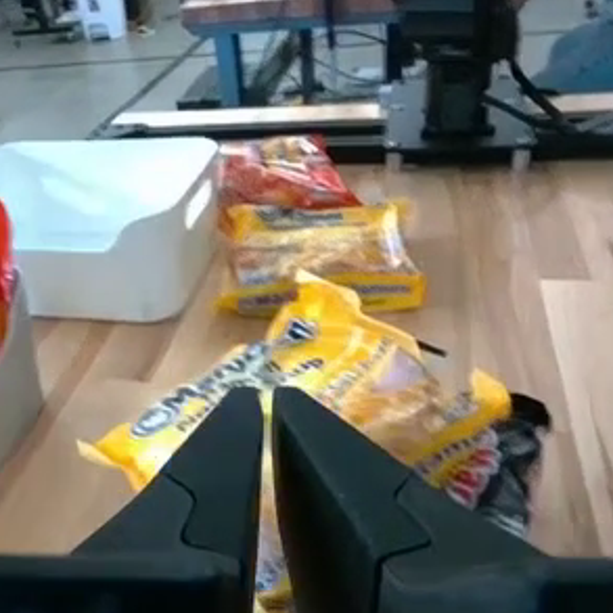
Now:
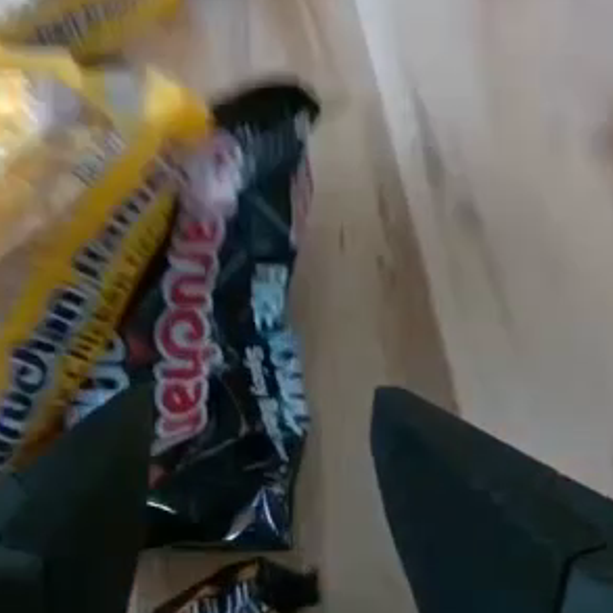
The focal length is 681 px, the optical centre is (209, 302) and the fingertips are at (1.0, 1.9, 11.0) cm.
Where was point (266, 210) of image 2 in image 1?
[515, 479]
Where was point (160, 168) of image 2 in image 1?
[482, 429]
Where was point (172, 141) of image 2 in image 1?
[495, 418]
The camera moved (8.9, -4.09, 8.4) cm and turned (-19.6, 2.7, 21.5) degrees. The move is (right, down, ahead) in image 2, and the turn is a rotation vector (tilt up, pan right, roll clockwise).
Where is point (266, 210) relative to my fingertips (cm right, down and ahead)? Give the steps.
In image 1: (515, 479)
Lens distortion: small
With the camera's turn undone = (515, 479) rotated by (19.6, -2.7, -21.5) degrees = (477, 131)
Shift in x = 477 - 266 = 211 px
Pixels from centre = 477 - 209 = 268 px
Depth = (focal length × move right - pixels from centre × move ahead) / shift = (681 × 8.9 - 268 × 8.4) / 211 = (6060.9 - 2251.2) / 211 = 3809.7 / 211 = 18.1 cm
Right of the camera = (x - centre x) × depth / focal length = (266 - 209) × 18.1 / 681 = 1.5 cm
Down from the camera = (y - centre y) × depth / focal length = (210 - 302) × 18.1 / 681 = -2.4 cm
Offset = (right, down, depth) - fingertips = (1.5, -2.4, 18.1) - (1.0, 1.9, 11.0) = (0.5, -4.3, 7.1) cm
If I closed now, would that point be between the fingertips? no
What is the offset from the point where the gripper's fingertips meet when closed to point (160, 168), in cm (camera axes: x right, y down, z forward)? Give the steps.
In image 1: (482, 429)
Lens distortion: small
With the camera's turn undone = (482, 429) rotated by (19.6, -2.7, -21.5) degrees = (435, 95)
Shift in x = 435 - 160 = 275 px
Pixels from centre = 435 - 209 = 226 px
Depth = (focal length × move right - pixels from centre × move ahead) / shift = (681 × 8.9 - 226 × 8.4) / 275 = (6060.9 - 1898.4) / 275 = 4162.5 / 275 = 15.1 cm
Right of the camera = (x - centre x) × depth / focal length = (160 - 209) × 15.1 / 681 = -1.1 cm
Down from the camera = (y - centre y) × depth / focal length = (168 - 302) × 15.1 / 681 = -3.0 cm
Offset = (right, down, depth) - fingertips = (-1.1, -3.0, 15.1) - (1.0, 1.9, 11.0) = (-2.1, -4.9, 4.1) cm
If I closed now, would that point be between the fingertips? no
